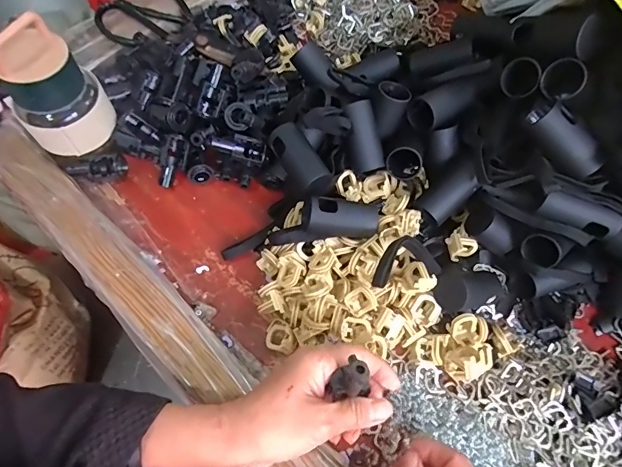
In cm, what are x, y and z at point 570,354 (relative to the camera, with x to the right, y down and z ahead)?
(22.5, 10.5, 35.0)

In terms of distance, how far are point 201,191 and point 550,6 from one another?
35.1 cm

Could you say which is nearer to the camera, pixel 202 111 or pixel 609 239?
pixel 609 239

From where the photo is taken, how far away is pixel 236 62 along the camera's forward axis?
1.312ft

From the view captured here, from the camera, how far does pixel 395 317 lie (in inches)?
13.12

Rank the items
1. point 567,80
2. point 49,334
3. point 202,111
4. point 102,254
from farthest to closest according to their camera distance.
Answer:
point 49,334 > point 202,111 > point 102,254 > point 567,80

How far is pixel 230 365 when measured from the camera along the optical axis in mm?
328

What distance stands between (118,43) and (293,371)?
40.6 cm

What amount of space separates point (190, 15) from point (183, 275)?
1.016 feet

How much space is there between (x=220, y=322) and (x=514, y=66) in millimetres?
330

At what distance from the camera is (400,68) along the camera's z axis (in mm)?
428

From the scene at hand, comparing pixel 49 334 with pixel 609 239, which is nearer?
pixel 609 239

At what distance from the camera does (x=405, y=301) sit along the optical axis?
0.34m

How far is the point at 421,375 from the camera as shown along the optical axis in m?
0.34

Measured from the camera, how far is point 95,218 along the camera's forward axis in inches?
14.78

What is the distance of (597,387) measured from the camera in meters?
0.34

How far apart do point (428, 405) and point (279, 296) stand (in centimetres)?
14.9

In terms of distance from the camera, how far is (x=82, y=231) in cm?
37.0

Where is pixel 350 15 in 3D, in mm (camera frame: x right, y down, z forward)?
(48, -263, 488)

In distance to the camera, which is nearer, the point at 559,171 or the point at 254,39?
the point at 559,171

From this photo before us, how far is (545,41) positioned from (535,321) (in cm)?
23.1

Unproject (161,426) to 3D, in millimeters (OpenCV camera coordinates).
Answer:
(-91, 118, 248)

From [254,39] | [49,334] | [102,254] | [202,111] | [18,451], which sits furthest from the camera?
[49,334]
